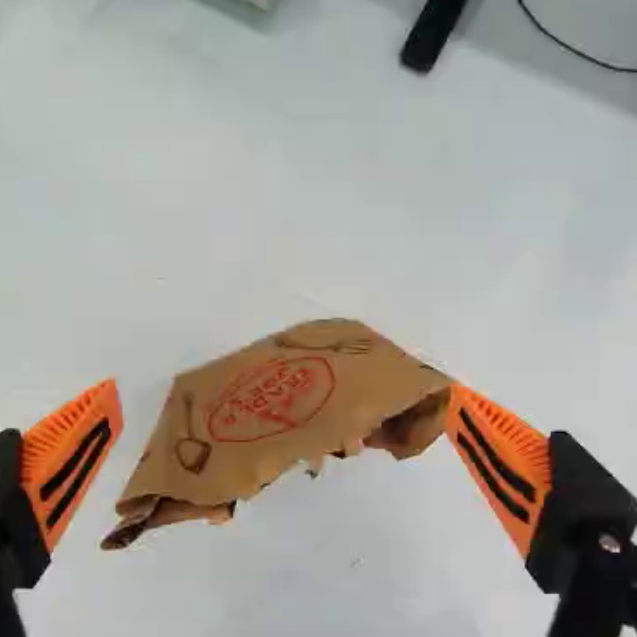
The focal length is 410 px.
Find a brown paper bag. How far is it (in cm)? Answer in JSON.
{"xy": [320, 389], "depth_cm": 51.3}
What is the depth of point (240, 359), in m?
0.686
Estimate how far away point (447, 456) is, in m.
0.694
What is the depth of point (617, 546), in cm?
10.5
